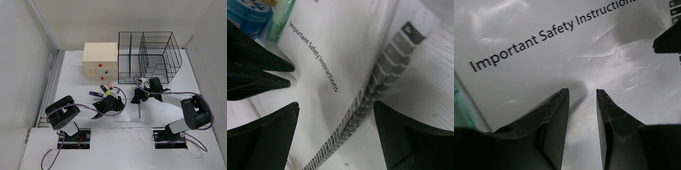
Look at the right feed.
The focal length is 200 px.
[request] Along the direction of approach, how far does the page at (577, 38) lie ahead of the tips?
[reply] About 41 mm, forward only.
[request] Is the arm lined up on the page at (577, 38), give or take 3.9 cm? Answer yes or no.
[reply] Yes
